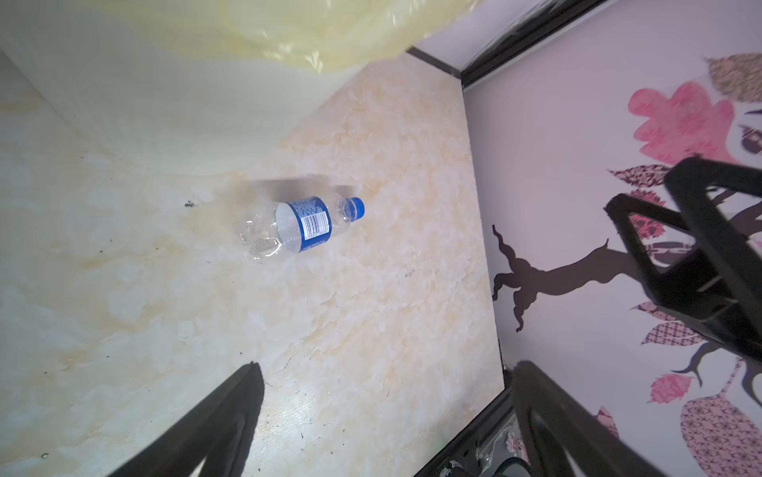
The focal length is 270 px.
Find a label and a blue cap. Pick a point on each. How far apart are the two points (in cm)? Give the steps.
Label: pixel (310, 211), depth ~ 30.6 cm
Blue cap: pixel (355, 202), depth ~ 37.0 cm
Difference across the image ~ 4.7 cm
Depth difference = 37.0 - 30.6 = 6.4 cm
Distance = sqrt(difference across the image**2 + depth difference**2) = sqrt(4.7**2 + 6.4**2) = 7.9 cm
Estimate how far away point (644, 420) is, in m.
0.493
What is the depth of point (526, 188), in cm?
62.5
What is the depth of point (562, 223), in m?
0.574
